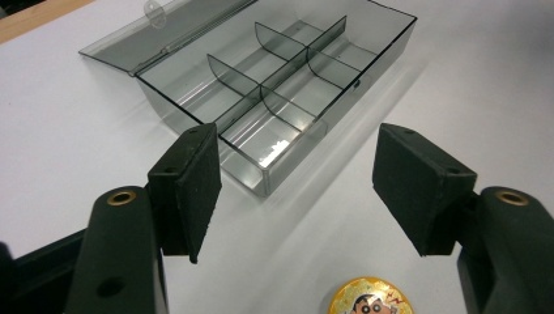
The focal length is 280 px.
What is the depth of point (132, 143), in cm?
21.8
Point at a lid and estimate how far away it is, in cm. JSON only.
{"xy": [178, 22], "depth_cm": 30.5}
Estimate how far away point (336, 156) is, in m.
0.206
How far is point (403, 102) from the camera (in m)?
0.233
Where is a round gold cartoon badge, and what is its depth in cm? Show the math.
Pixel: (367, 296)
Edge pixels: (335, 295), (404, 295)
Size in pixels = 404 − 335 = 69 px
Physical size ≈ 3.5 cm
Depth = focal length × physical size ÷ size in pixels = 280 × 3.5 ÷ 69 = 14.2 cm
